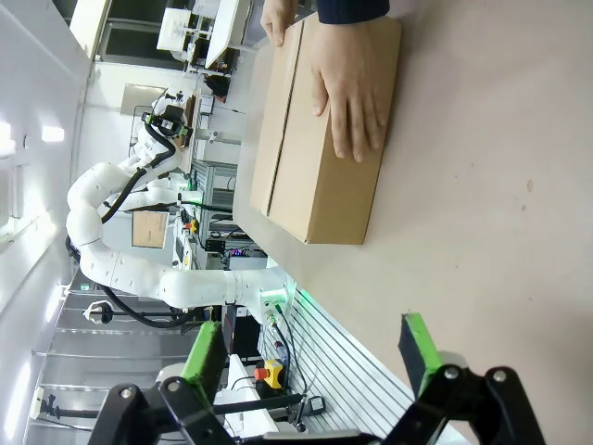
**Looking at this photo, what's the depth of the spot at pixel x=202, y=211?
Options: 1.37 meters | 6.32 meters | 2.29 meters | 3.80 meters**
2.29 meters

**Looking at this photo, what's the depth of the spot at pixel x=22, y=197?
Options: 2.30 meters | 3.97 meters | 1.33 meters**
2.30 meters

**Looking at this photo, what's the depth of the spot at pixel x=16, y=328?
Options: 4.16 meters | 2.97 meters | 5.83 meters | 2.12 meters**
2.12 meters

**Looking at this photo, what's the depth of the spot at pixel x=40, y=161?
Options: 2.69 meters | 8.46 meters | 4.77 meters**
2.69 meters

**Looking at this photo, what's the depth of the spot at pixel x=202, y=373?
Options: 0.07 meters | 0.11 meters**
0.11 meters

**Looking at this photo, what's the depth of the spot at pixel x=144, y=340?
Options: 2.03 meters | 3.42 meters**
3.42 meters

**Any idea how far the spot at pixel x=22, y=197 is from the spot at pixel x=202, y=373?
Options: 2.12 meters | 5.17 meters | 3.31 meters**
3.31 meters

